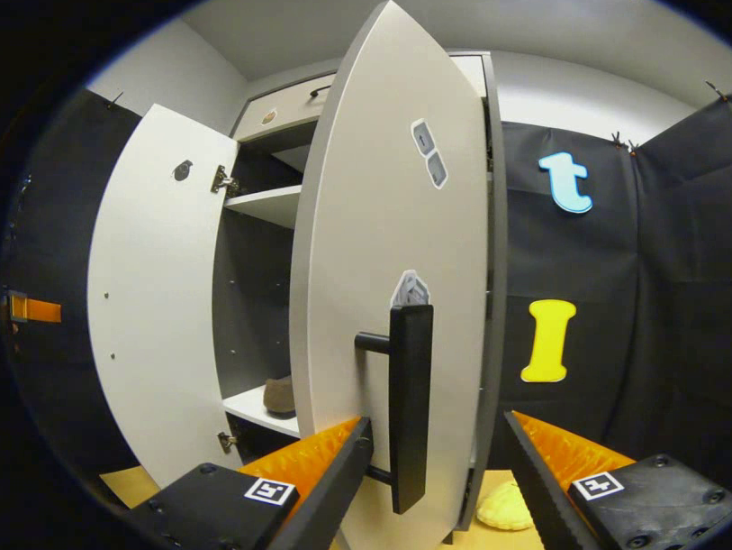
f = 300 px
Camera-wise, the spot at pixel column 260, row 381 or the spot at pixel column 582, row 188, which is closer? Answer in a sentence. Of the spot at pixel column 260, row 381 and the spot at pixel column 582, row 188, the camera is closer to the spot at pixel column 260, row 381.
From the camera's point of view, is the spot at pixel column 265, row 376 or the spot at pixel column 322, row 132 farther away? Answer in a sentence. Of the spot at pixel column 322, row 132 and the spot at pixel column 265, row 376, the one sitting further away is the spot at pixel column 265, row 376.
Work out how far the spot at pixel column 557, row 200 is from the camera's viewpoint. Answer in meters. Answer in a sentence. The distance between the lens and the spot at pixel column 557, row 200 is 0.765 metres.
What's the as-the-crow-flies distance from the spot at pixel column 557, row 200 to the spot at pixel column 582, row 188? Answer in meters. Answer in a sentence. The segment joining the spot at pixel column 557, row 200 and the spot at pixel column 582, row 188 has a length of 0.124 metres.
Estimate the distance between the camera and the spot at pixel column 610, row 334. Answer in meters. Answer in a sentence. From the lens, the spot at pixel column 610, row 334 is about 0.670 metres away.
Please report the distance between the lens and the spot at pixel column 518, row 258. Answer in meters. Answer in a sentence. The distance from the camera to the spot at pixel column 518, row 258 is 0.795 metres.
